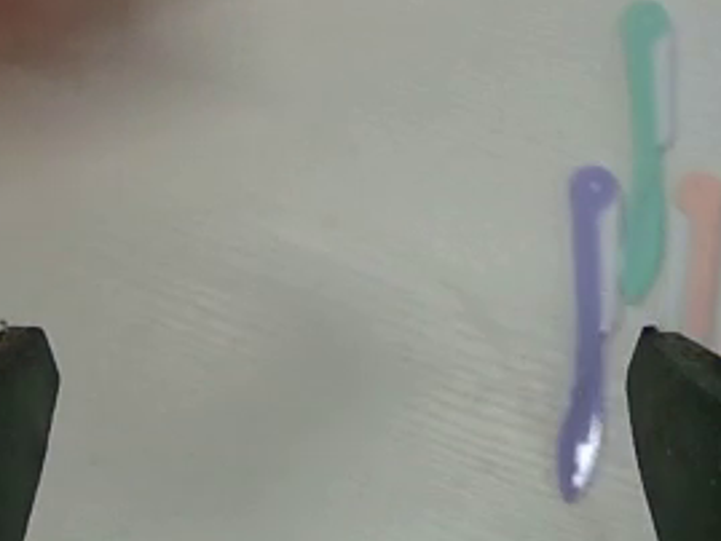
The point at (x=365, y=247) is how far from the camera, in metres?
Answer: It's 0.354 metres away.
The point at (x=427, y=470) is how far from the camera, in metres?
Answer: It's 0.329 metres away.
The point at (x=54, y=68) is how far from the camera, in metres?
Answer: It's 0.403 metres away.
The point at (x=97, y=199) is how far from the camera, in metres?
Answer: It's 0.382 metres away.
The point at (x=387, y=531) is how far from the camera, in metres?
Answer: It's 0.326 metres away.
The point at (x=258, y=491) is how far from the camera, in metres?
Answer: It's 0.338 metres away.
